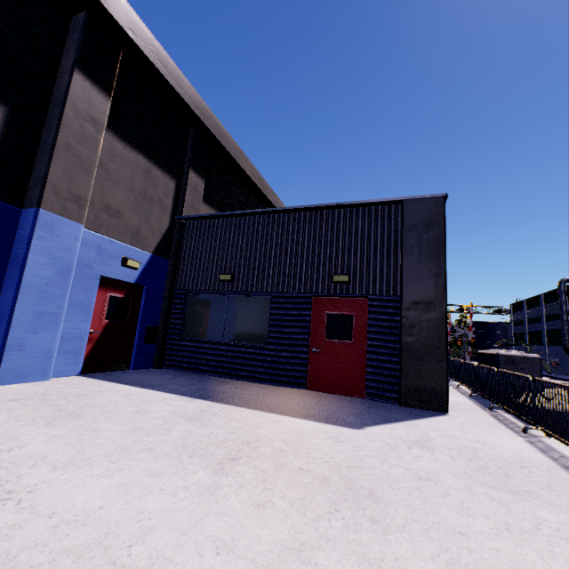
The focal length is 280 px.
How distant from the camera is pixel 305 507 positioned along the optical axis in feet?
7.70

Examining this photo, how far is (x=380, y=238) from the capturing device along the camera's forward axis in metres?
7.47

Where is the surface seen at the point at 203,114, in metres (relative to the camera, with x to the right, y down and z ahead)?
(-2.86, -5.99, 10.02)

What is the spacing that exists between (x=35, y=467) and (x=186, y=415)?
206cm

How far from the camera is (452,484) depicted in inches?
117

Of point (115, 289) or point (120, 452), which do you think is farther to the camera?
point (115, 289)

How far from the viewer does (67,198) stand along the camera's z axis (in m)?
6.37

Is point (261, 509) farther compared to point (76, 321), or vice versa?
point (76, 321)

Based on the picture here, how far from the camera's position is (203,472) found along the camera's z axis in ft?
9.09

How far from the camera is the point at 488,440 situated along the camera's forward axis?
4.54 meters

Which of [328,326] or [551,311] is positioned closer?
[328,326]

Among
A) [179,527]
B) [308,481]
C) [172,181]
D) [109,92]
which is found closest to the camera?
[179,527]

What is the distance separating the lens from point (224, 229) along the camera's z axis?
366 inches

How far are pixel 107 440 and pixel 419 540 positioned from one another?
329 centimetres

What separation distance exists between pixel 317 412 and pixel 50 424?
13.4 feet

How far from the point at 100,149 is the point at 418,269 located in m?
8.34

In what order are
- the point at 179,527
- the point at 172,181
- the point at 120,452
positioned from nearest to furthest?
1. the point at 179,527
2. the point at 120,452
3. the point at 172,181

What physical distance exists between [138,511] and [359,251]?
6.81m

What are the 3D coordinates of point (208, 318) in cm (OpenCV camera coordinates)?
(-240, 108, 900)

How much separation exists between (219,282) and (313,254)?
10.2 ft

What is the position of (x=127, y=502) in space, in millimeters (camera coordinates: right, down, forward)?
(-1217, 1693, 2207)

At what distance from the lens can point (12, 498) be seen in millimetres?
2145

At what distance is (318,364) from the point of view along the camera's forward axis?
750 cm
